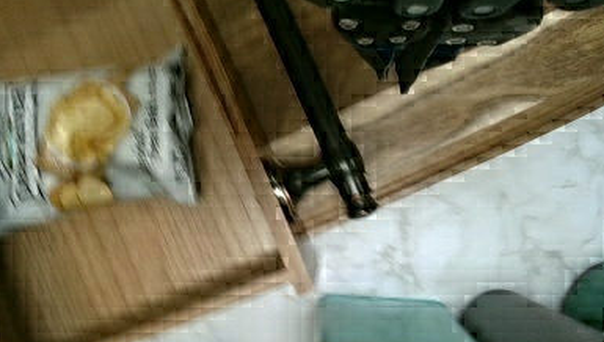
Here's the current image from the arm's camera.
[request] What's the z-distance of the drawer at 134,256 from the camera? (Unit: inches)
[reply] 16.1
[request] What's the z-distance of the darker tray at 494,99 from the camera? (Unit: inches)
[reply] 16.1
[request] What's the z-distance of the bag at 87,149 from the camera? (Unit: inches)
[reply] 14.4
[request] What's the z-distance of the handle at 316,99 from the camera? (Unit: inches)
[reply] 13.7
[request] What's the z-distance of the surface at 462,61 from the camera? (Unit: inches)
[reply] 16.1
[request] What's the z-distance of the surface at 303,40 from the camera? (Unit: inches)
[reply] 13.9
